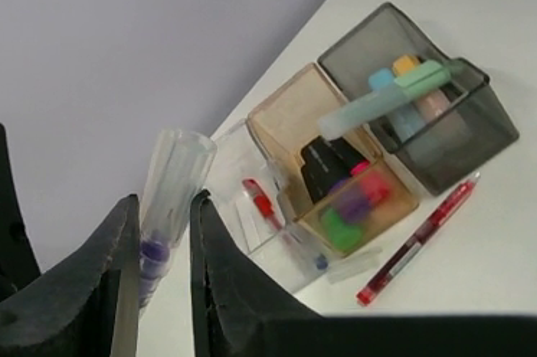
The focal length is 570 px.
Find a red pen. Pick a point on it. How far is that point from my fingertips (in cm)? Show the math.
Where the fingertips would meet: pixel (167, 214), depth ≈ 14.9 cm
Red pen: pixel (461, 193), depth ≈ 39.6 cm
Ahead = object depth − fingertip depth = 39.6 − 14.9 = 24.7 cm
Right of the fingertips ≈ 19.7 cm
Down from the fingertips ≈ 1.8 cm
Distance = √(ahead² + right² + down²) = √(24.7² + 19.7² + 1.8²) = 31.6 cm
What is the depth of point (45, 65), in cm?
62.7
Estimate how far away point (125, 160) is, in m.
0.69
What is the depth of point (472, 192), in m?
0.40
